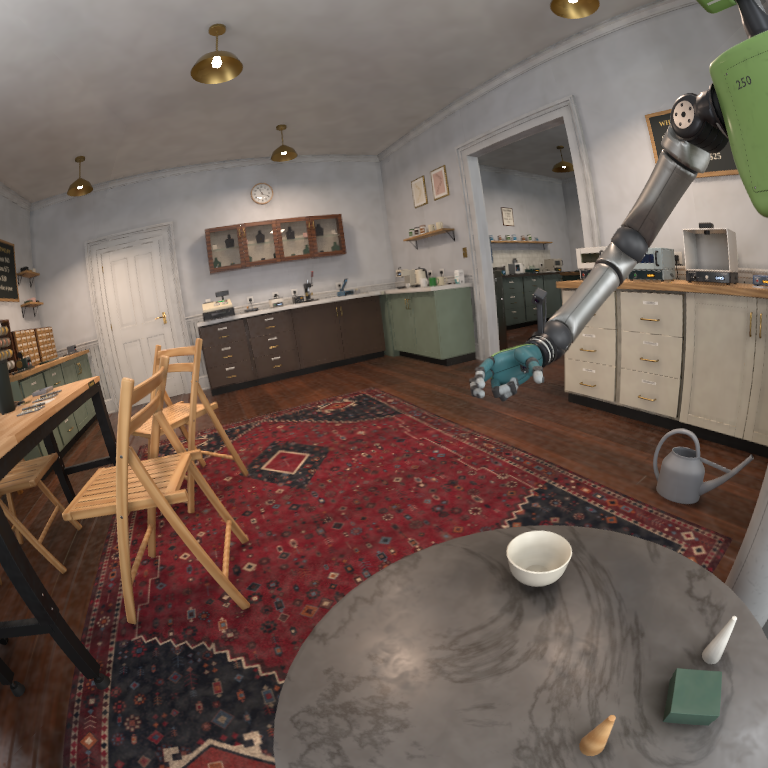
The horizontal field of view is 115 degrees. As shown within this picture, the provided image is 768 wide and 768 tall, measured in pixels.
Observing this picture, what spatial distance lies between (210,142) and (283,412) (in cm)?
315.7

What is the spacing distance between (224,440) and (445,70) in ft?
11.509

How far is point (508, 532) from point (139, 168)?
16.700ft

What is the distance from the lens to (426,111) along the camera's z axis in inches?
138.69

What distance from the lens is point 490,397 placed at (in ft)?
9.459

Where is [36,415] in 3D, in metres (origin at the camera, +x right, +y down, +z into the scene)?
(-1.167, 0.106, 0.904)

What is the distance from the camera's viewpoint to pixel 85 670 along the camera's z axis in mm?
628

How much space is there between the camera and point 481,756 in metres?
0.277

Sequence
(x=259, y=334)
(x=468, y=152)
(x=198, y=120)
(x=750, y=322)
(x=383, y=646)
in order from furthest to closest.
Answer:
(x=259, y=334) > (x=468, y=152) > (x=198, y=120) > (x=750, y=322) > (x=383, y=646)

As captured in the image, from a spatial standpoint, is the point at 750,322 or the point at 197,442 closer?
the point at 750,322

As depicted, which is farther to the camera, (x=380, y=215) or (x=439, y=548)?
(x=380, y=215)

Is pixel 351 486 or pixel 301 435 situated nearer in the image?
pixel 351 486

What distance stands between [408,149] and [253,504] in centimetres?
458.0

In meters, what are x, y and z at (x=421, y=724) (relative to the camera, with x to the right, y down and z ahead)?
(0.046, 0.418, 0.336)

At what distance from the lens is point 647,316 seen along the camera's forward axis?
1770mm

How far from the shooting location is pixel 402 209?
4849 mm

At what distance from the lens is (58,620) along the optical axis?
61.1cm

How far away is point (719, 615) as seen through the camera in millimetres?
344

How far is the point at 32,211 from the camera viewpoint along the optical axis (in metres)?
3.007

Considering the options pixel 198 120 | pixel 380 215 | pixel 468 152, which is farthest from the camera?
pixel 380 215

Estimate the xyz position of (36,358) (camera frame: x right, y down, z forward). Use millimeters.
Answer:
(-3676, -270, 2850)

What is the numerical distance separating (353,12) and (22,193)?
13.428ft

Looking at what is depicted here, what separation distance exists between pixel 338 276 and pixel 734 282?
458.5cm
